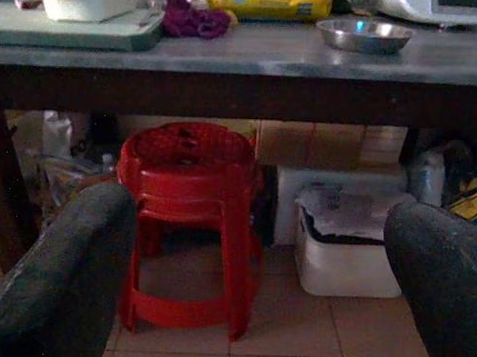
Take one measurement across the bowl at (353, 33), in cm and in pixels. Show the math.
Physical span: about 13.4 cm
Edge pixels: (320, 29), (407, 42)
Span in pixels = sqrt((407 - 320)^2 + (42 - 29)^2) = 88 px
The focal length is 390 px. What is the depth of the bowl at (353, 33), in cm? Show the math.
Distance = focal length * physical span / span in pixels = 390 * 13.4 / 88 = 59.4 cm
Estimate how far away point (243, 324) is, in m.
0.971
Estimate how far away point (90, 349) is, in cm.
7.2
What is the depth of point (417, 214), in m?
0.091
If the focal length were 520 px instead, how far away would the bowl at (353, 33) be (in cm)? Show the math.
Distance = focal length * physical span / span in pixels = 520 * 13.4 / 88 = 79.2 cm
